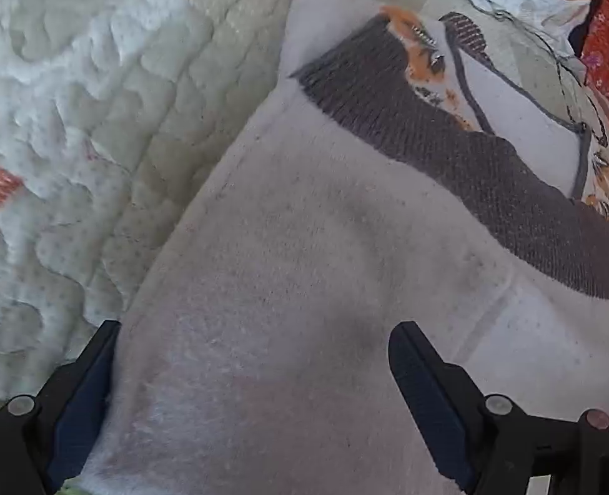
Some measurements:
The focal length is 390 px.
At what distance from the camera does the heart-patterned quilt @ (x=29, y=53) appear?
119 mm
farther from camera: pixel (x=11, y=414) or pixel (x=252, y=249)?
pixel (x=252, y=249)
I want to know how far pixel (x=395, y=355) is from the camera.
110 mm
For this image, is the camera closer to pixel (x=324, y=122) or not, when compared with pixel (x=230, y=198)?
no
How far would I have to move to get from the heart-patterned quilt @ (x=29, y=53) to pixel (x=469, y=312) in a straight line?
213 mm
